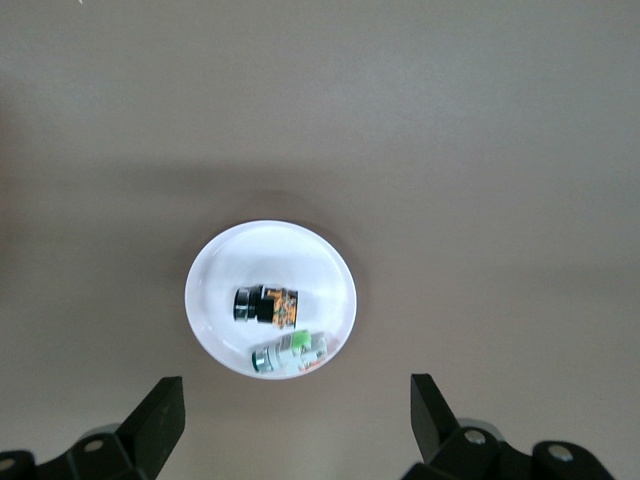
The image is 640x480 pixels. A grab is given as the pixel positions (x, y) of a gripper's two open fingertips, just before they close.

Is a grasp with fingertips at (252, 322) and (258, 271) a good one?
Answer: Yes

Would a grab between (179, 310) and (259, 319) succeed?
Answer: No

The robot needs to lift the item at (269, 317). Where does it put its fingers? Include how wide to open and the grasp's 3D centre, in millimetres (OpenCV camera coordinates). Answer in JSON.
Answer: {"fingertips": [[249, 272], [282, 331]], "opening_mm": 78, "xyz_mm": [-61, 67, 425]}

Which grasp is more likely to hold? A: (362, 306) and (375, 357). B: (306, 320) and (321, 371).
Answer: B

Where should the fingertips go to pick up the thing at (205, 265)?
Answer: [[267, 331], [341, 354]]

